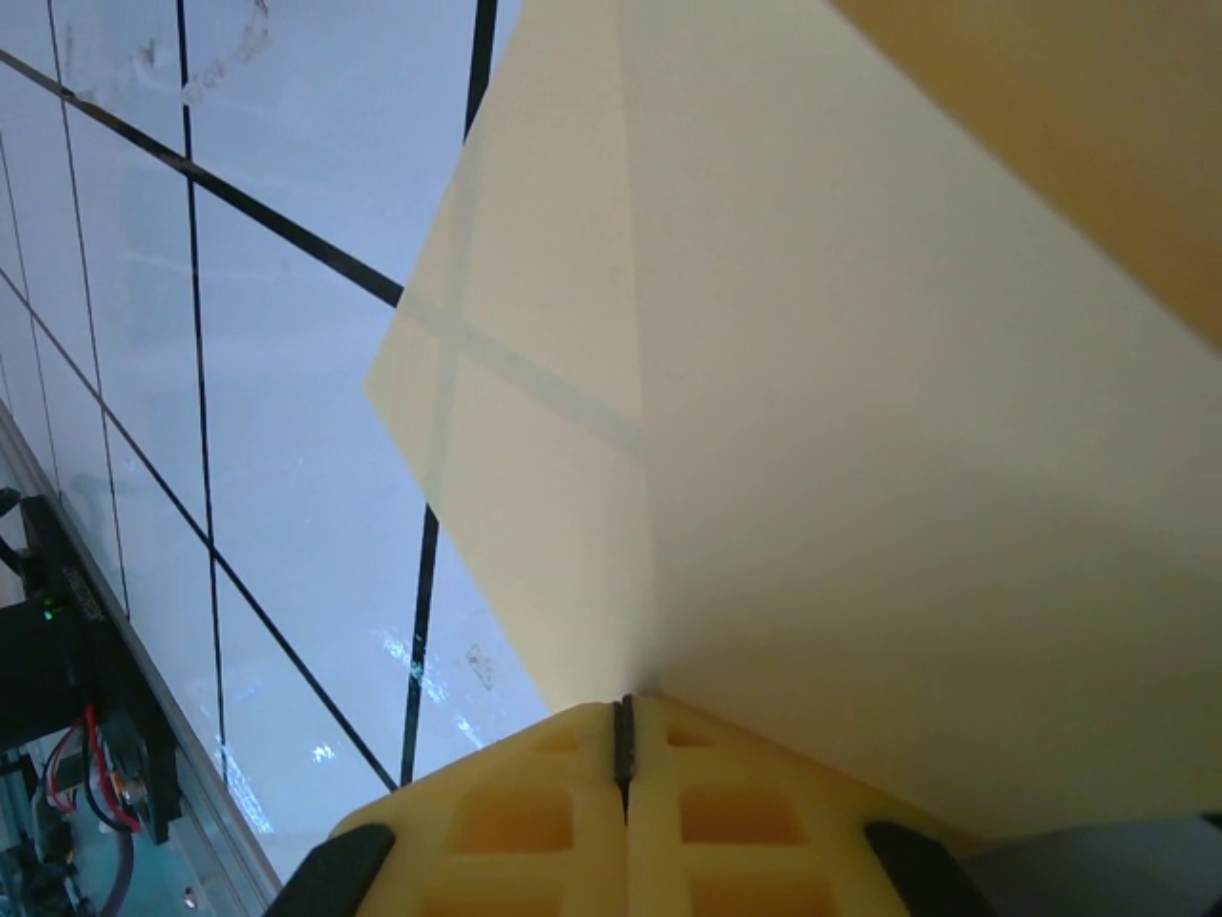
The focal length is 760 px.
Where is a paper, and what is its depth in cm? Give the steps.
Pixel: (791, 430)
Endpoints: (753, 729), (939, 110)
Size in pixels = √((939 - 753)² + (729 - 110)²) = 646 px
Physical size ≈ 6.2 cm
Depth = focal length × physical size / size in pixels = 760 × 6.2 / 646 = 7.3 cm
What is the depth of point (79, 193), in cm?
22.9
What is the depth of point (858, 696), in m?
0.072
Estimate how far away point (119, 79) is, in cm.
18.2
